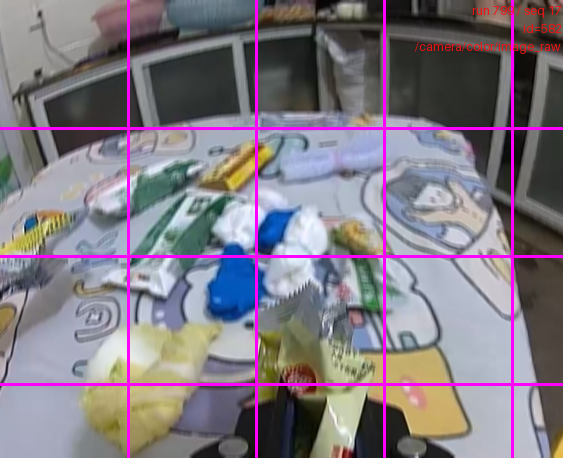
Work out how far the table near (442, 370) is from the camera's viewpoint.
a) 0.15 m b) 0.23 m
b

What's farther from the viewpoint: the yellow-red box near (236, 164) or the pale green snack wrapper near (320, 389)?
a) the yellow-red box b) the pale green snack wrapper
a

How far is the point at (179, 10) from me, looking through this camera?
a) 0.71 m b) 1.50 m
b

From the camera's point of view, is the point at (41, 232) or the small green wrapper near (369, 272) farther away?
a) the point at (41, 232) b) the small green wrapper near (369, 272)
b

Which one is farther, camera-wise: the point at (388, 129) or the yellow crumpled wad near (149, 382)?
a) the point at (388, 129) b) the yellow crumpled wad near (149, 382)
a

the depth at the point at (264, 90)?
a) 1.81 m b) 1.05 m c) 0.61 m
a

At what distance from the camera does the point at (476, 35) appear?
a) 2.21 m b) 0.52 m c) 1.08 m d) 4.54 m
c

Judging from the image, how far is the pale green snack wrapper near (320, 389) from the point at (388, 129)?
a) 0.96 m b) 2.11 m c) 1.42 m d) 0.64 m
d

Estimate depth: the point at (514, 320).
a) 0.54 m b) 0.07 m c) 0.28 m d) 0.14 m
c

